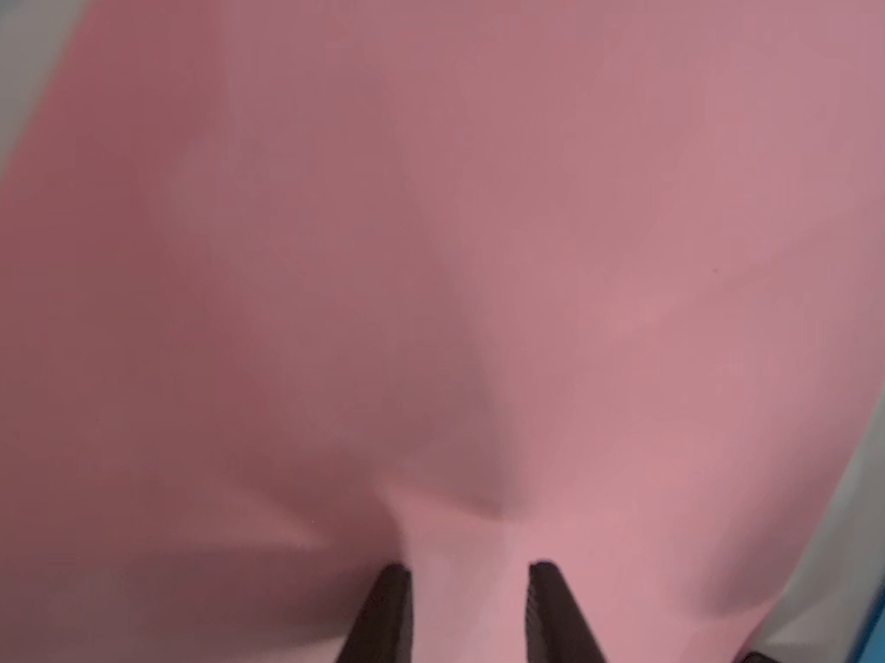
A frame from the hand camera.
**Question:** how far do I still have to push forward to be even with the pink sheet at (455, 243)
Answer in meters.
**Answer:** I'd say 0.02 m.

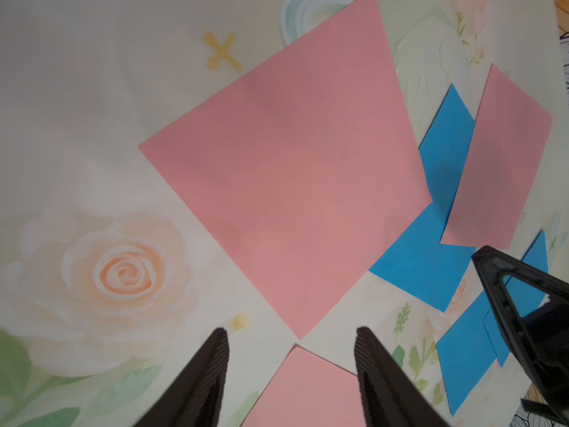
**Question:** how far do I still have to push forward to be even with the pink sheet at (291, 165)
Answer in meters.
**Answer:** I'd say 0.10 m.

